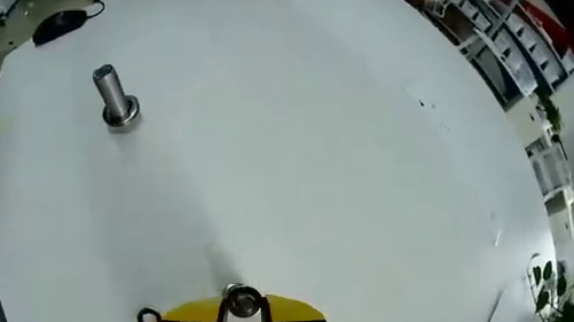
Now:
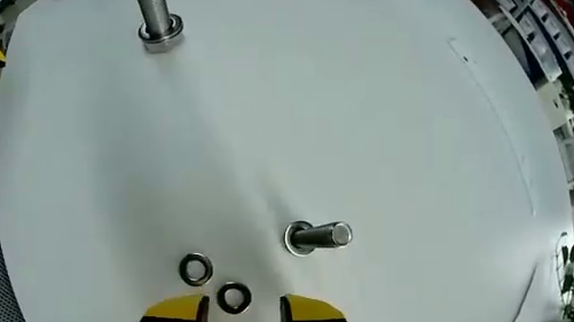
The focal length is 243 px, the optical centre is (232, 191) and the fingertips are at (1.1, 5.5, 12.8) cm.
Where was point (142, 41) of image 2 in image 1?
[106, 123]
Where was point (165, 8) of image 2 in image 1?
[122, 95]
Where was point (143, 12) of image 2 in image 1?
[104, 98]
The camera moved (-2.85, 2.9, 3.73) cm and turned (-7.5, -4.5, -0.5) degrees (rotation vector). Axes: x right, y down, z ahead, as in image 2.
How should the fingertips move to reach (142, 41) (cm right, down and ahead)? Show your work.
Same point in image 1: (106, 123)
Lens distortion: too large to triangulate
Depth ≈ 15.7 cm
Right of the camera ≈ -7.2 cm
Down from the camera ≈ -11.9 cm
Offset = (right, down, depth) − fingertips = (-7.2, -11.9, 15.7) − (1.1, 5.5, 12.8) = (-8.3, -17.4, 2.9) cm
If I closed now, would that point be between the fingertips? no
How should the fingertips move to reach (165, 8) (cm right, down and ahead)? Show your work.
Same point in image 1: (122, 95)
Lens distortion: too large to triangulate
Depth ≈ 13.6 cm
Right of the camera ≈ -4.9 cm
Down from the camera ≈ -13.5 cm
Offset = (right, down, depth) − fingertips = (-4.9, -13.5, 13.6) − (1.1, 5.5, 12.8) = (-6.0, -19.0, 0.8) cm
If I closed now, would that point be between the fingertips? no
